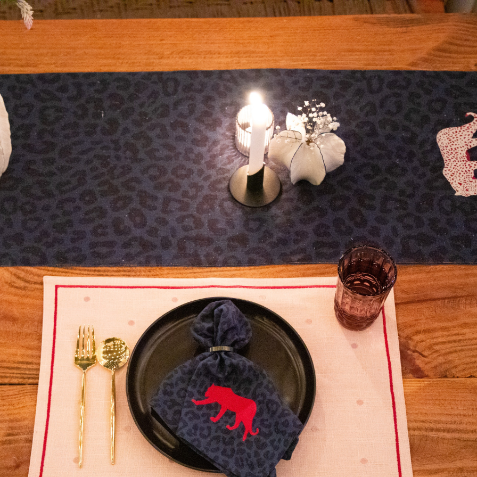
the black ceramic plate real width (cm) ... 24
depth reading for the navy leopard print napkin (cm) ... 107
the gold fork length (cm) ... 19
